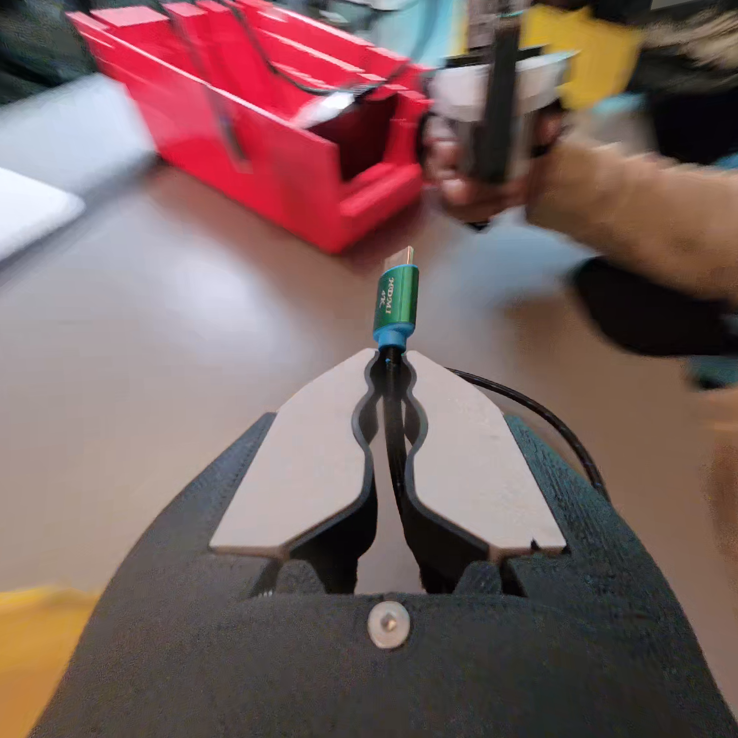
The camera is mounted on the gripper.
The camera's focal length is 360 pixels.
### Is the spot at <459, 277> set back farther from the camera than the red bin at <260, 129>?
yes

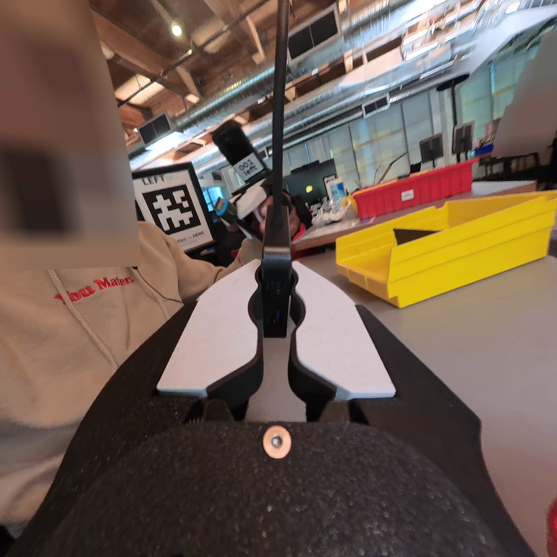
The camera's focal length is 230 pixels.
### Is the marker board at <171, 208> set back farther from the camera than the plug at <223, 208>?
yes

